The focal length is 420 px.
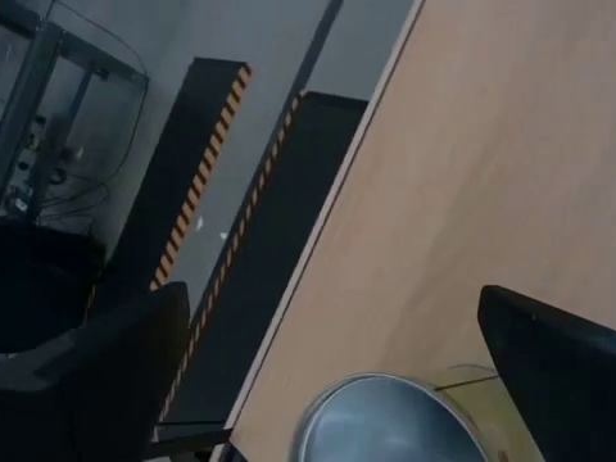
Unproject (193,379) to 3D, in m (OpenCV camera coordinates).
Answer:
(-0.430, 0.555, 1.542)

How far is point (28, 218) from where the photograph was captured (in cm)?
207.8

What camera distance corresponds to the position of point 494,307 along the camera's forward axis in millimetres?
102

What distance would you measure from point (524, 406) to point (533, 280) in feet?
0.383

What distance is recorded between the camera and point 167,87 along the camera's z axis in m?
2.144

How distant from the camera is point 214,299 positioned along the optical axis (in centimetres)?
157.4

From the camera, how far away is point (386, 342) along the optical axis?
0.226m

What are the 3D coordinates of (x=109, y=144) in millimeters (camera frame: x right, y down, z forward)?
(-1134, -495, 2362)

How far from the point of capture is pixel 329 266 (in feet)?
0.853

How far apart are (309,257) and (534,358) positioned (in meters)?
0.195

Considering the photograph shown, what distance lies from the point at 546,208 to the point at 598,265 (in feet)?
0.109

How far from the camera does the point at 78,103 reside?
2.360 meters

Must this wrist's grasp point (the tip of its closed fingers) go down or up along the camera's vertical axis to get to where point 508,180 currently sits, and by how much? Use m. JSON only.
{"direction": "up", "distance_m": 0.046}

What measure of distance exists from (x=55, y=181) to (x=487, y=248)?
2631 mm

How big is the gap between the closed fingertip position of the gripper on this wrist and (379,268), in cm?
13.3

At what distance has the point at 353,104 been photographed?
4.645 ft

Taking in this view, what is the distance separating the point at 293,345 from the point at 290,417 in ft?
0.139

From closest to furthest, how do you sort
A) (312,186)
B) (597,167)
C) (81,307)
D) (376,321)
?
1. (597,167)
2. (376,321)
3. (312,186)
4. (81,307)

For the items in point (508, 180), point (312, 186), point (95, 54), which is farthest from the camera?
point (95, 54)

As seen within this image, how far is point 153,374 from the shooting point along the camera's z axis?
8.4cm

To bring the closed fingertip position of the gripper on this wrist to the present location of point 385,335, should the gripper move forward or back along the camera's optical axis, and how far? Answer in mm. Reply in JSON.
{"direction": "forward", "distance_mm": 118}

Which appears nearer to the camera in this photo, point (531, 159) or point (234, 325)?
point (531, 159)

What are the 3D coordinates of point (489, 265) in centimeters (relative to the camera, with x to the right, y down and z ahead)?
(8.9, 1.7, 20.4)

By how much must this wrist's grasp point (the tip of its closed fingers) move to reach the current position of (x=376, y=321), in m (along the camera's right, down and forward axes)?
(0.029, 0.030, 0.123)

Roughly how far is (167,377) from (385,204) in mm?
179

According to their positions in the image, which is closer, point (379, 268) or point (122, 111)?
point (379, 268)

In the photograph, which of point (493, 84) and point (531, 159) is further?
point (493, 84)
